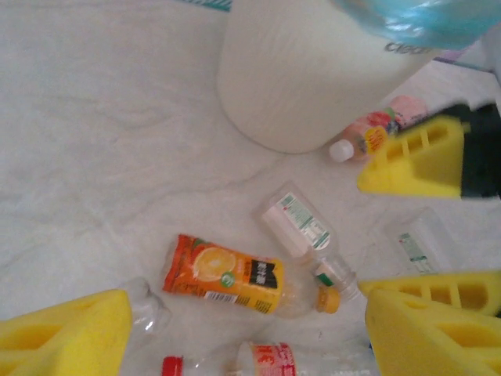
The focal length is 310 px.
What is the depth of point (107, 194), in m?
0.368
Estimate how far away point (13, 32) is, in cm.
41.1
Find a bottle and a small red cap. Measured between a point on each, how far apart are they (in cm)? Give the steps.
Bottle: at (207, 270), depth ≈ 31.1 cm
Small red cap: at (173, 363), depth ≈ 28.8 cm
Gap across the image ≈ 8.8 cm
Depth gap = 31.1 - 28.8 = 2.3 cm
Total distance = √(gap across the image² + depth gap²) = √(8.8² + 2.3²) = 9.1 cm
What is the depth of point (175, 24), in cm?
50.3
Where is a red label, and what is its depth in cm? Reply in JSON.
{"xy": [274, 359], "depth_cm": 30.0}
